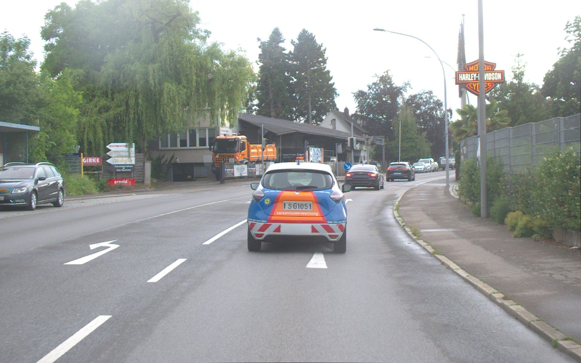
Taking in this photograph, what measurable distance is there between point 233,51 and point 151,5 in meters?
7.22

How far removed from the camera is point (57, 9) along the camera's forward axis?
2880 inches

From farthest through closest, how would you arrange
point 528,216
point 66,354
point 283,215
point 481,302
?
point 528,216, point 283,215, point 481,302, point 66,354

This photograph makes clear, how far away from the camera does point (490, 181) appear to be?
86.4 ft

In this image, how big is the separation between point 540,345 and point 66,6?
7161 centimetres

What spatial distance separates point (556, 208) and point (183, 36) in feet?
176

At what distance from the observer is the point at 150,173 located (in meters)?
68.9

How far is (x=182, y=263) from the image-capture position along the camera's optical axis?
15.3 metres

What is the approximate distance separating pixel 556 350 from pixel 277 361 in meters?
2.39

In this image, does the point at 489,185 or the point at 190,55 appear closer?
the point at 489,185

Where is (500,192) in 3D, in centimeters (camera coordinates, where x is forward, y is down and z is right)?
(2612, 37, 533)

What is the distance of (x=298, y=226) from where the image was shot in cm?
1677

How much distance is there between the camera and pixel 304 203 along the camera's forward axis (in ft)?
55.2

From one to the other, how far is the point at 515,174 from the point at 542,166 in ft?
10.9

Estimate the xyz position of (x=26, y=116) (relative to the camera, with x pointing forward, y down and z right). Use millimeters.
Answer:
(39463, -2329, -9990)

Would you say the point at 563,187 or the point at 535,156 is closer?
the point at 563,187

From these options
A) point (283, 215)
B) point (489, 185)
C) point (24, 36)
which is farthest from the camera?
point (24, 36)

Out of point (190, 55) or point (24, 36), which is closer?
point (24, 36)

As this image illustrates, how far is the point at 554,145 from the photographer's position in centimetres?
1954

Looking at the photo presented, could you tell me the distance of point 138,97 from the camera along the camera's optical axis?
68602mm

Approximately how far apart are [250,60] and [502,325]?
64850 millimetres

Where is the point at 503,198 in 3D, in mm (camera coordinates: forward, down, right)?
(26113, 528, 5426)

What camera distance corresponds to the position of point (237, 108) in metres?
75.9
